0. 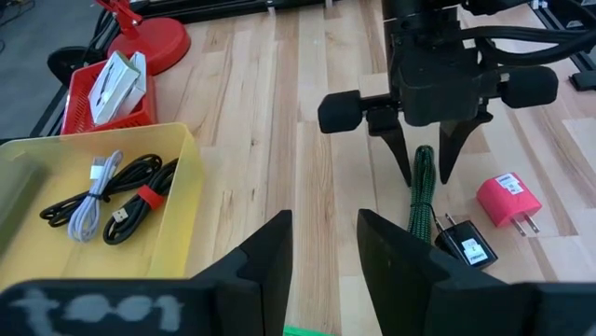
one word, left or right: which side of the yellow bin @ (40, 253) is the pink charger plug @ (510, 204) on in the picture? right
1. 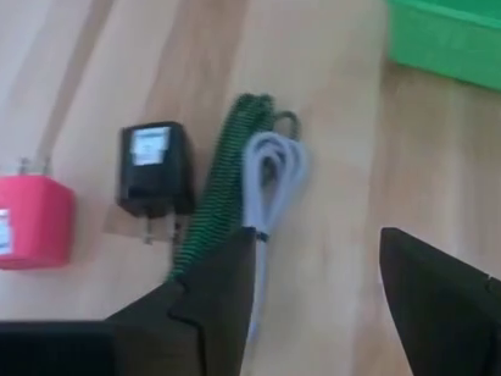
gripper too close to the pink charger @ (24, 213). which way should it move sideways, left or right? right
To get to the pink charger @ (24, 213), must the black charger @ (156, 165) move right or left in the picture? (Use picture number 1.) left
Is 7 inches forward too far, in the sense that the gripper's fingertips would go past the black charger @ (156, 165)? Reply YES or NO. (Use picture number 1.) YES
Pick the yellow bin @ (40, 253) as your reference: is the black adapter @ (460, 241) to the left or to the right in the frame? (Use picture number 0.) right
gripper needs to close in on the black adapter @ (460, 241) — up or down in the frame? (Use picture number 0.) down
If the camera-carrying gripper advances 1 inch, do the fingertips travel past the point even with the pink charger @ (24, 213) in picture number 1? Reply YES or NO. NO
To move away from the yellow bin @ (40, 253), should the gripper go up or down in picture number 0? up
